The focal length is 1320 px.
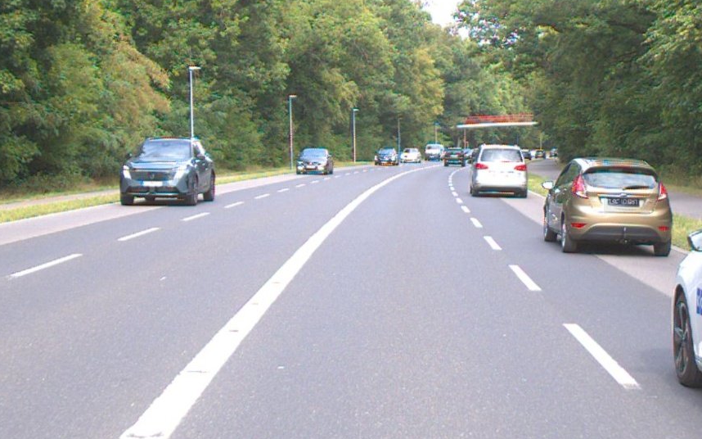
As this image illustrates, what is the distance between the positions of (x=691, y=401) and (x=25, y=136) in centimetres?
4212

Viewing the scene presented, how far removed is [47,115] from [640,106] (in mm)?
32432

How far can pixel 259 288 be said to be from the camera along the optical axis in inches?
583

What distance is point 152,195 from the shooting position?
111 ft

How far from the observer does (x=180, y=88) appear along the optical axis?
2866 inches

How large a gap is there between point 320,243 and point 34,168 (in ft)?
105

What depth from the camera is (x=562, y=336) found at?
11304 mm

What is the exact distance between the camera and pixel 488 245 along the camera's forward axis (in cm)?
2191

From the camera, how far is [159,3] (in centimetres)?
7272

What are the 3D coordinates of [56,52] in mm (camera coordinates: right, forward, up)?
(-10631, 47770, 5774)

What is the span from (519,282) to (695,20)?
89.7 ft

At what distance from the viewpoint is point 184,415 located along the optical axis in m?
7.84

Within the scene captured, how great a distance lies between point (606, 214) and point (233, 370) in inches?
436

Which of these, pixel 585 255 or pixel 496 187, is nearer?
pixel 585 255

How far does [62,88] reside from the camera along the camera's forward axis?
4808 cm

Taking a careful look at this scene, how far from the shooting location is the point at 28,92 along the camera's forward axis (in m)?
47.2

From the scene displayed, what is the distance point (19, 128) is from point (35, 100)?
139 centimetres

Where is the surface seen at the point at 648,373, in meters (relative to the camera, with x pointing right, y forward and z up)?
(2.13, 9.44, -1.05)

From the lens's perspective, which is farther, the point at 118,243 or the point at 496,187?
the point at 496,187

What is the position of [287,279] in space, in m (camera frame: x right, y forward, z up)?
(-0.75, 15.91, -0.68)
